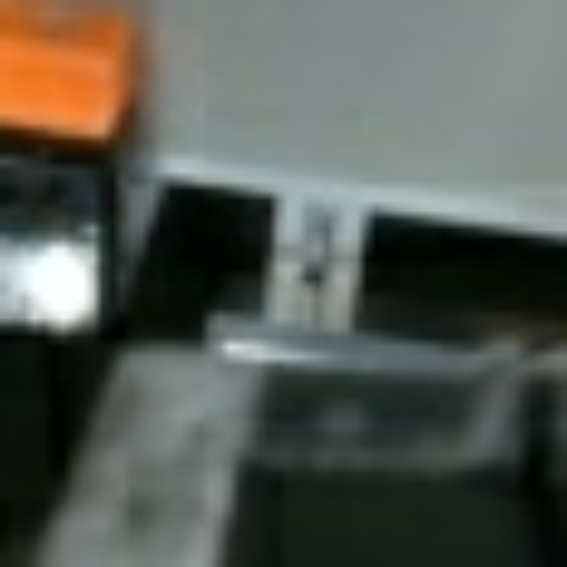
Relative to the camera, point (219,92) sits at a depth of 0.236 meters.
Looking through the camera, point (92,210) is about 0.231 meters away.
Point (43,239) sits 0.233 meters from the camera.
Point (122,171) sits 0.234 meters from the camera.
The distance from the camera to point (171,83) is 0.236 meters.
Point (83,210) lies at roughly 0.231 meters from the camera.
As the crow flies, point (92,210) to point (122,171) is 0.008 meters.
